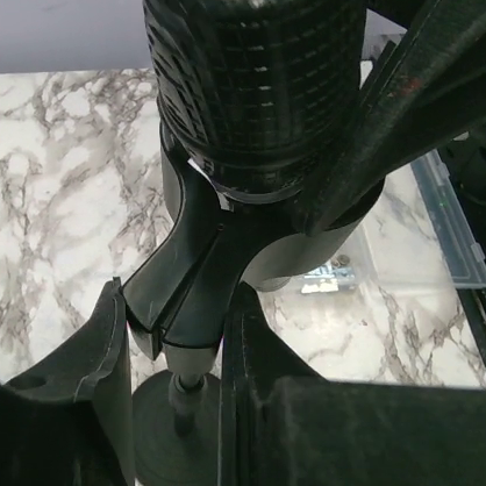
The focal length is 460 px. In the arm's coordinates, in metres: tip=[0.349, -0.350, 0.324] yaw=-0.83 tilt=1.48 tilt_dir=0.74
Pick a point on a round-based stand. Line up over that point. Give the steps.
Round-based stand: pixel (176, 462)
Spot straight below the gripper: (189, 298)
Error right in the picture ≈ -0.032 m
Error up in the picture ≈ -0.006 m
Picture right, in the arm's axes = (cos(yaw), sin(yaw)) = (cos(-0.83), sin(-0.83)) = (0.675, -0.738)
Picture up, in the arm's axes = (-sin(yaw), cos(yaw)) = (0.738, 0.675)
Move = error right · picture right + error up · picture up = -0.032 · (0.675, -0.738) + (-0.006) · (0.738, 0.675) = (-0.026, 0.020) m
Target = tip + move = (0.349, -0.350) + (-0.026, 0.020) = (0.323, -0.330) m
Length of the move = √((-0.026)² + 0.020²) = 0.033 m
Lined up to begin with (within 0.02 m)? 0.033 ≥ 0.02, so no
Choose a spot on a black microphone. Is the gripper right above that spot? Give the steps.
Black microphone: pixel (256, 37)
Spot straight below the gripper: (189, 298)
Error right in the picture ≈ 0.018 m
Error up in the picture ≈ 0.000 m
Picture right, in the arm's axes = (cos(yaw), sin(yaw)) = (cos(-0.83), sin(-0.83)) = (0.675, -0.738)
Picture up, in the arm's axes = (-sin(yaw), cos(yaw)) = (0.738, 0.675)
Move = error right · picture right + error up · picture up = 0.018 · (0.675, -0.738) + 0.000 · (0.738, 0.675) = (0.012, -0.013) m
Target = tip + move = (0.349, -0.350) + (0.012, -0.013) = (0.361, -0.363) m
Length of the move = √(0.012² + (-0.013)²) = 0.018 m
Lined up (within 0.02 m)? 0.018 < 0.02, so yes
